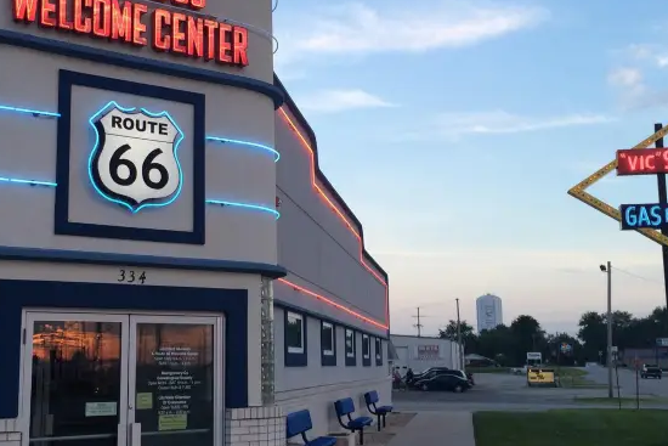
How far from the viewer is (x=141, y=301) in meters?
9.78

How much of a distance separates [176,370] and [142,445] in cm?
97

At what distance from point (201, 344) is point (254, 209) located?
192cm

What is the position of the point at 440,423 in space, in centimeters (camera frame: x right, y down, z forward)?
(354, 672, 2856)

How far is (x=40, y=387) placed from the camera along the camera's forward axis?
901 centimetres

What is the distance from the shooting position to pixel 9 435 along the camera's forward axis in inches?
336

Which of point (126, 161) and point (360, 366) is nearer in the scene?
point (126, 161)

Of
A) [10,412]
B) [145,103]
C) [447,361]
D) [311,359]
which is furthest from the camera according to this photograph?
[447,361]

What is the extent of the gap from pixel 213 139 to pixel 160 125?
76 cm

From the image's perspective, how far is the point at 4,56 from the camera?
926 cm

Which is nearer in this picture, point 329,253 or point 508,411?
point 329,253

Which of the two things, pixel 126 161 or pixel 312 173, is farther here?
pixel 312 173

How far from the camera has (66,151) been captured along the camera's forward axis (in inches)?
374

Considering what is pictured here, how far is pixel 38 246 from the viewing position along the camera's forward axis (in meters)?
9.11

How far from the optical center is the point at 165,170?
10.3 m

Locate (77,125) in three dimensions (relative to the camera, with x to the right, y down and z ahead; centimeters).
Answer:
(-302, -114, 967)

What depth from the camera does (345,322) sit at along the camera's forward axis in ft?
79.9

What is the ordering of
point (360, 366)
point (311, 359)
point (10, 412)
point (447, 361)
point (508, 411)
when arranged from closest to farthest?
point (10, 412)
point (311, 359)
point (360, 366)
point (508, 411)
point (447, 361)

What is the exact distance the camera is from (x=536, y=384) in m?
62.0

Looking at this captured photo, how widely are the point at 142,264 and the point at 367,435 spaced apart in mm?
15897

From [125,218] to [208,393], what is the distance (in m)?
2.37

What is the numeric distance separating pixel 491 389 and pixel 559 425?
33185 millimetres

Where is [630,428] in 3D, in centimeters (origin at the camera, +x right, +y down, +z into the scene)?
(853, 591, 2489)
